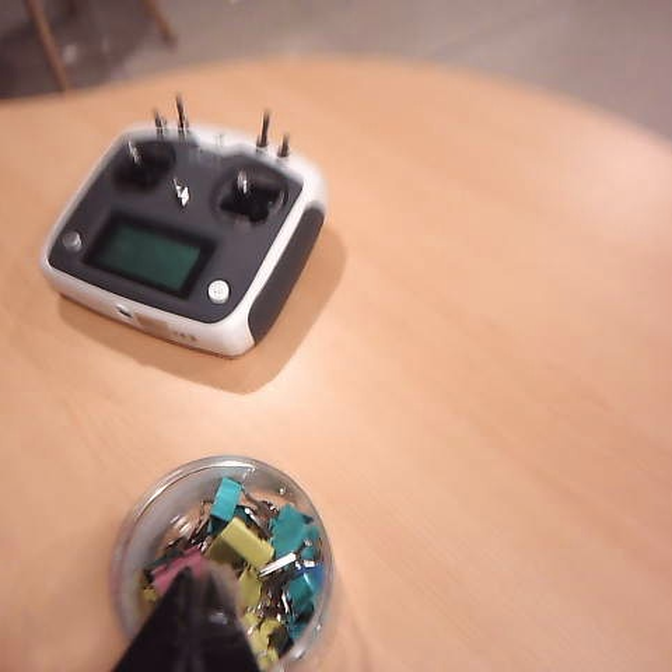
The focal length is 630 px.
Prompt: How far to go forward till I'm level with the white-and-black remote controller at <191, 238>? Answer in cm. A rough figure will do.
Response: 32 centimeters

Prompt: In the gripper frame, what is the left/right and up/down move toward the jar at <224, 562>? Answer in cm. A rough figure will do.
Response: left by 1 centimeter; down by 17 centimeters

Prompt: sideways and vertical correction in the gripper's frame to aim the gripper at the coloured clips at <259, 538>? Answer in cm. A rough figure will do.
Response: right by 1 centimeter; down by 16 centimeters

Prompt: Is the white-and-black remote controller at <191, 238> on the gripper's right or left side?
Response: left

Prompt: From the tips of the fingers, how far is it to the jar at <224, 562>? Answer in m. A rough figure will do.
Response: 0.22 meters

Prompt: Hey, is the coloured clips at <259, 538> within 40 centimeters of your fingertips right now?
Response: yes

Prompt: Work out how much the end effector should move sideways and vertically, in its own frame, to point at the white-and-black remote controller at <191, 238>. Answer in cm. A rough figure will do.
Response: left by 4 centimeters; down by 8 centimeters

